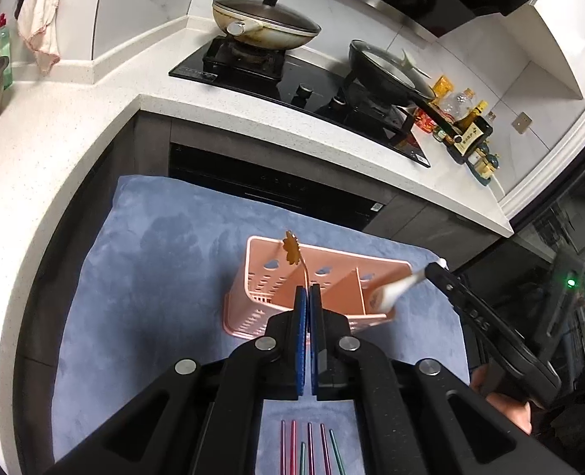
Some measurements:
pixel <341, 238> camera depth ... 461 millimeters
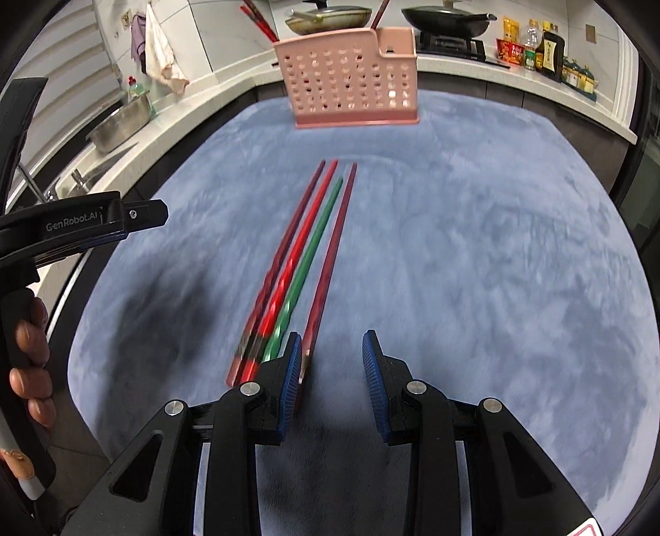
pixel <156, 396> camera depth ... 151 millimeters
